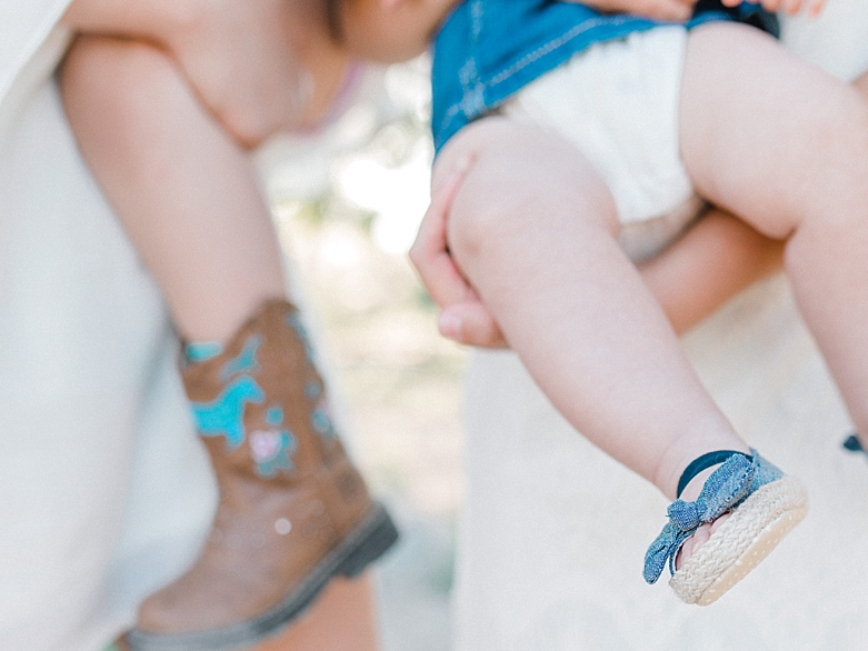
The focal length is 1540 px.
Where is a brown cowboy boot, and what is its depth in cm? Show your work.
Location: (265, 498)
Endpoints: (235, 647), (293, 308)
Apparent size = √((293 - 235)² + (647 - 308)²) = 344 px
Physical size ≈ 18.6 cm
Distance from the camera = focal length · physical size / apparent size = 1540 · 18.6 / 344 = 83.3 cm
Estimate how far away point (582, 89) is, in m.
0.730
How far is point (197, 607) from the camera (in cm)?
81.4
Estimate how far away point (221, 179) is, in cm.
82.1
